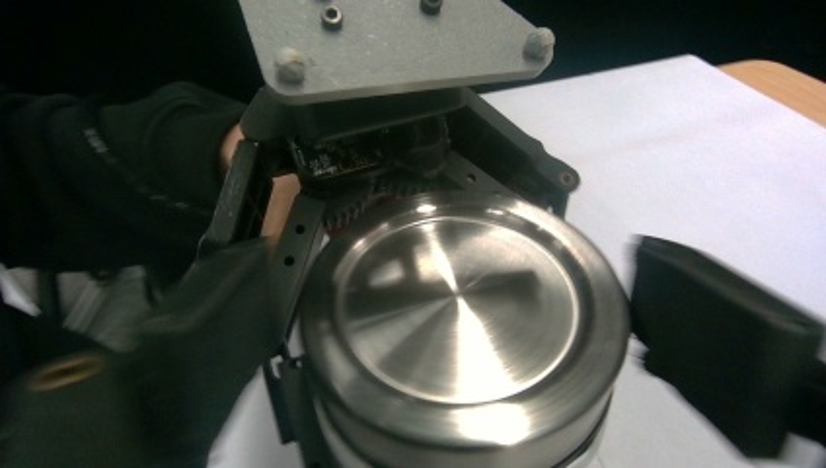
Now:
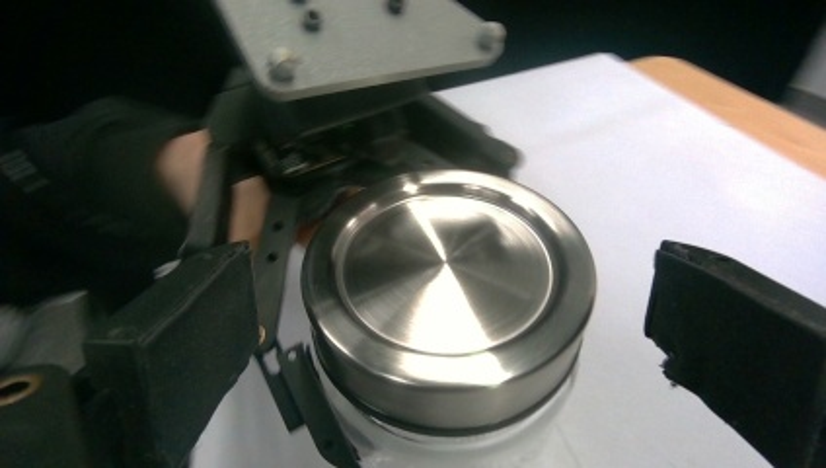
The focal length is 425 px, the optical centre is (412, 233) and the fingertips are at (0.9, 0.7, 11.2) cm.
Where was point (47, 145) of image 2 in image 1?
[122, 126]
